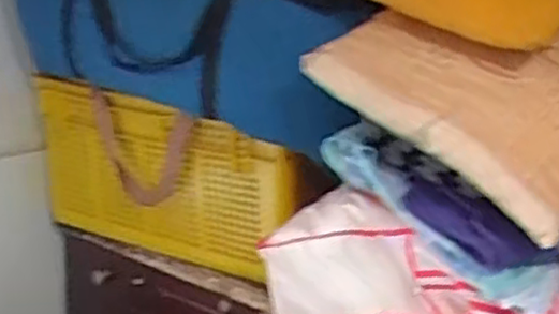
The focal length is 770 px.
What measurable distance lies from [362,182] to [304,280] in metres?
0.17

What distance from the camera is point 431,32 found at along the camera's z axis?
97.8 cm

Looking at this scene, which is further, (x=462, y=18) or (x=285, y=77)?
(x=285, y=77)

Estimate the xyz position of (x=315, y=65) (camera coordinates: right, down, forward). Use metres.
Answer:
(0.046, -0.116, 0.979)

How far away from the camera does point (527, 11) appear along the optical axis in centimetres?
111.4

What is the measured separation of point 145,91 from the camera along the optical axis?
1301mm

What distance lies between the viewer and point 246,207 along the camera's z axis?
4.430 ft

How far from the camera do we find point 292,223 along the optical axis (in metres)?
1.17

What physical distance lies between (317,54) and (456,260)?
0.32m

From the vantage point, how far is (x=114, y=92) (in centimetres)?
140.2

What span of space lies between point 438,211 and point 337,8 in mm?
356

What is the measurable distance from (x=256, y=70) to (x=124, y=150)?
306 mm

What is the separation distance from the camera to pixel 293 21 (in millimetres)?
1194

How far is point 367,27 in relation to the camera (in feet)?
3.28

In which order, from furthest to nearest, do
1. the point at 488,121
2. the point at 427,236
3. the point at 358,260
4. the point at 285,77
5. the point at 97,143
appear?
the point at 97,143
the point at 285,77
the point at 358,260
the point at 427,236
the point at 488,121

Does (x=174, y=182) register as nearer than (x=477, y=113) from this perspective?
No

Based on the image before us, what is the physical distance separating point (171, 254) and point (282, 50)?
1.453 feet

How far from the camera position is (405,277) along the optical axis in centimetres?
105.4

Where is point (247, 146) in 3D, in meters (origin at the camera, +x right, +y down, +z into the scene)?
(-0.051, -0.018, 1.257)

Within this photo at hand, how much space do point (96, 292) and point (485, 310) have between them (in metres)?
0.92

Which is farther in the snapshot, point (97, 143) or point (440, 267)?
point (97, 143)

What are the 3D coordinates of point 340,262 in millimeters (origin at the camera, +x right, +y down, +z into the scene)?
(88, 151, 1116)

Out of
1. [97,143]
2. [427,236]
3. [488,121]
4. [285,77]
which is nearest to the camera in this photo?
[488,121]
